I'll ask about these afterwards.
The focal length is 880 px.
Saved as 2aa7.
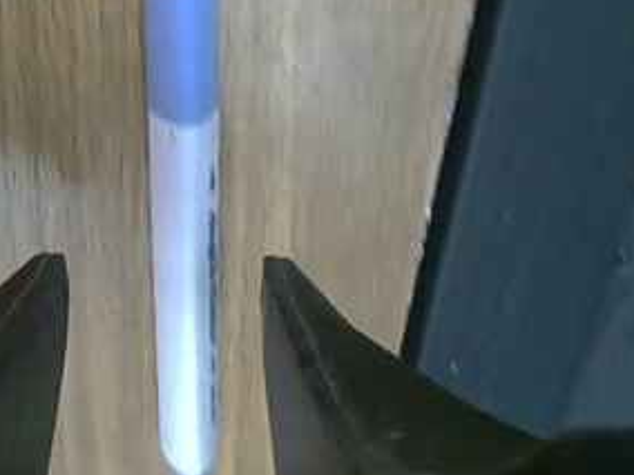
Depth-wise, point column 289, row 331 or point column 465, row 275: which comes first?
point column 289, row 331

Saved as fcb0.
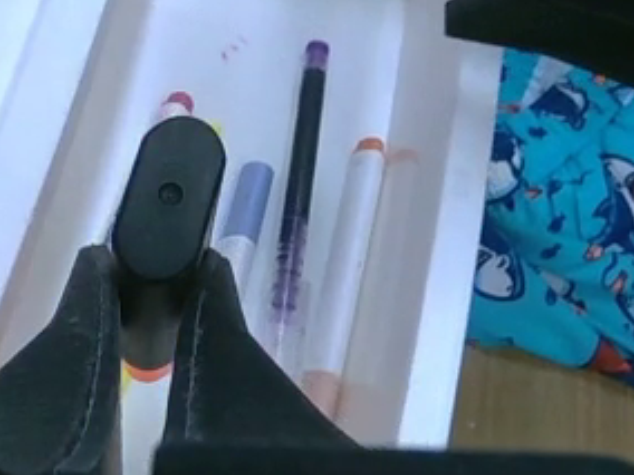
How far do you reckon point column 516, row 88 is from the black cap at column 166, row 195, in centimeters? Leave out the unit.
46.8

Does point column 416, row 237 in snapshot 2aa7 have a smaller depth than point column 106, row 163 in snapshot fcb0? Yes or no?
Yes.

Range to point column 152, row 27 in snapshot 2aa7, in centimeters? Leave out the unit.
14.2

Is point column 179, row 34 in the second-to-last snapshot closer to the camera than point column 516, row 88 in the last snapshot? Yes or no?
Yes.

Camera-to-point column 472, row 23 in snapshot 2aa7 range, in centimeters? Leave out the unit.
16.1

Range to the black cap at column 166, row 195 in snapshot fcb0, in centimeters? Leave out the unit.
11.6

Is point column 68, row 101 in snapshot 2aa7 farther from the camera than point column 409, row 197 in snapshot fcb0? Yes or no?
No.

